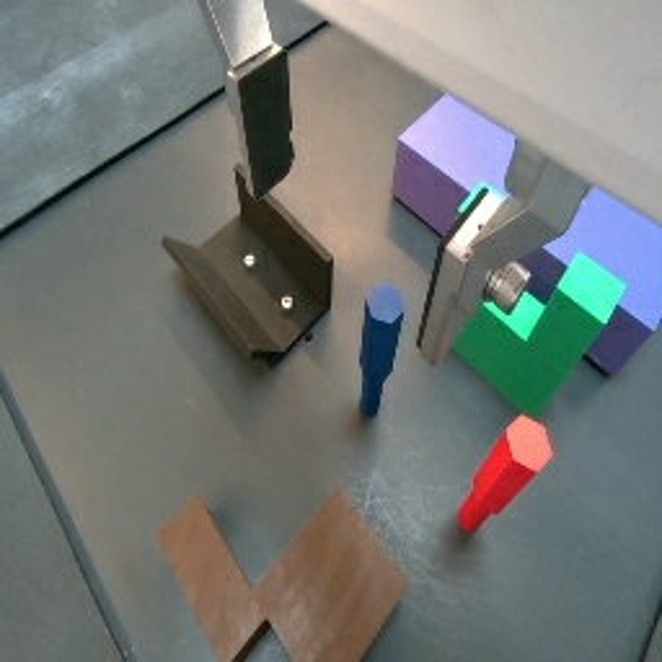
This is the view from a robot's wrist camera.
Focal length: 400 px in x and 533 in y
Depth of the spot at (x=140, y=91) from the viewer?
44.3cm
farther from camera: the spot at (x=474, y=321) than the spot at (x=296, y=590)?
yes
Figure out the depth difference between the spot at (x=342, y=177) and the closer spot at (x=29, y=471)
14.8cm
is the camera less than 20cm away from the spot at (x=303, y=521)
no
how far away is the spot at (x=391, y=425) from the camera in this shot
30.7cm
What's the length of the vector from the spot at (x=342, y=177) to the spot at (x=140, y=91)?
23.6cm
